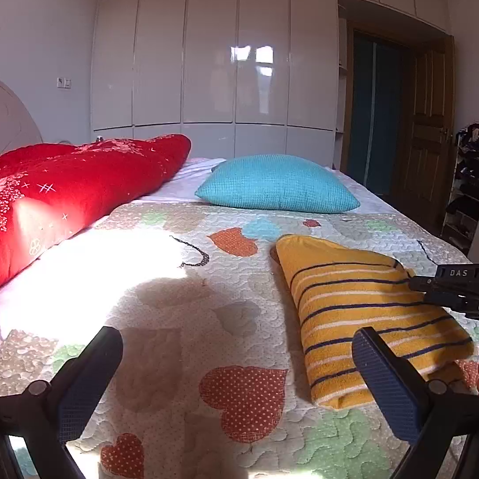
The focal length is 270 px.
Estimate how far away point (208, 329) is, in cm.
33.0
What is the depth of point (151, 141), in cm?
117.6
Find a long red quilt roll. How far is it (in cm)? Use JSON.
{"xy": [11, 226], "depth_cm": 36.4}
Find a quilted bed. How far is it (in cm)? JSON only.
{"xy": [161, 306], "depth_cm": 36.6}
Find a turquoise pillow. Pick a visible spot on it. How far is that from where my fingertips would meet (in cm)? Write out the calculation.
Where the fingertips would meet: at (237, 318), depth ≈ 13.1 cm
Turquoise pillow: at (276, 184), depth ≈ 67.9 cm
Forward = object depth − fingertip depth = 67.9 − 13.1 = 54.8 cm
Right of the fingertips ≈ 9.9 cm
Down from the fingertips ≈ -19.6 cm
Total distance = √(forward² + right² + down²) = √(54.8² + 9.9² + (-19.6)²) = 59.0 cm
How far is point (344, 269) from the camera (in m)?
0.344
